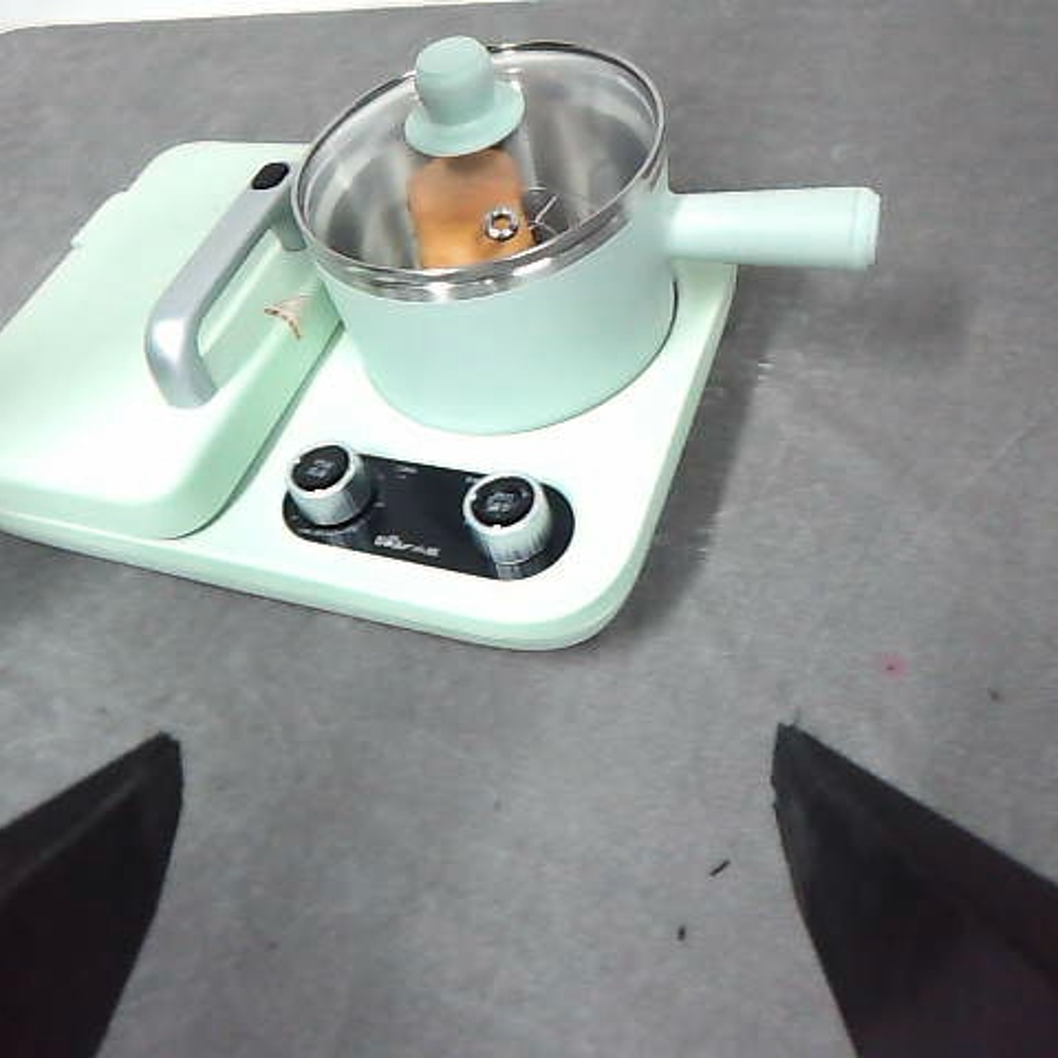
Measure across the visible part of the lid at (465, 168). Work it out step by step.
Actual size ≈ 15.7 cm
Opposite edges: (300, 168), (662, 168)
Size in the image = 662 - 300 = 362 px
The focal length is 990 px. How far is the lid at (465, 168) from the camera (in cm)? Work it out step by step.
Distance from the camera = focal length × actual size / size in the image = 990 × 15.7 / 362 = 42.9 cm
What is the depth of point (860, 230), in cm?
37.8
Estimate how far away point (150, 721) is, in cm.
45.7
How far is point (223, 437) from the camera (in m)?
0.44
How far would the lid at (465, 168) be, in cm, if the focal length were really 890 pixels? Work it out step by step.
Distance from the camera = focal length × actual size / size in the image = 890 × 15.7 / 362 = 38.6 cm
